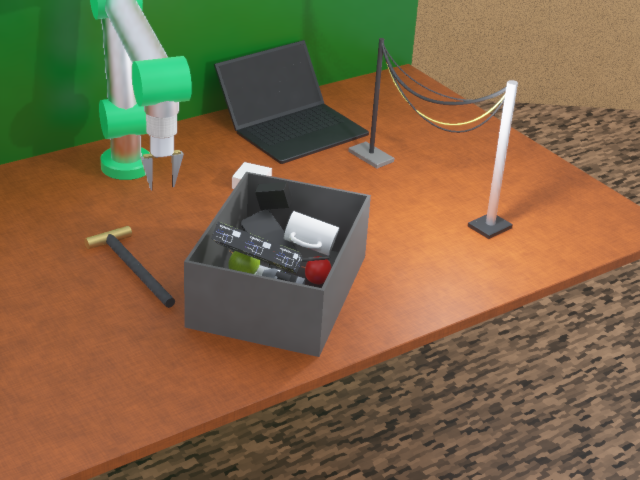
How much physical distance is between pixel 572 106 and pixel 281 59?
2626 mm

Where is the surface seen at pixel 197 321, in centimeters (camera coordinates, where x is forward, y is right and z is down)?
(254.0, -26.0, 17.3)

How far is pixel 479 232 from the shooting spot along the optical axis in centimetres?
293.5

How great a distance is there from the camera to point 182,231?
2.87m

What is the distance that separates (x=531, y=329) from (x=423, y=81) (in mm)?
1040

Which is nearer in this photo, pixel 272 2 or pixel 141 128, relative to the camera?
pixel 141 128

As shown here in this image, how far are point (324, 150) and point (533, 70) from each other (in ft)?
8.50

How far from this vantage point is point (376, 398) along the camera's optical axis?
3.82 metres

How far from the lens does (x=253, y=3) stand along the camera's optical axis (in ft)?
10.83

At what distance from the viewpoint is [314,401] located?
3788mm

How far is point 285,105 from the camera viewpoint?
339.0 centimetres

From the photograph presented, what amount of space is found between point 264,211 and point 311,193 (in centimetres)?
11.8

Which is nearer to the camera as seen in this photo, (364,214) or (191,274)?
(191,274)

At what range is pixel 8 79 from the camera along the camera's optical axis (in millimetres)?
2984

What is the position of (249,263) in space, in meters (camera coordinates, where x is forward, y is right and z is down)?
(2.573, -0.152, 0.051)

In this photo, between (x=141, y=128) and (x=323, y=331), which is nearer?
(x=323, y=331)

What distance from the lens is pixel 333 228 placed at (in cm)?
265.4
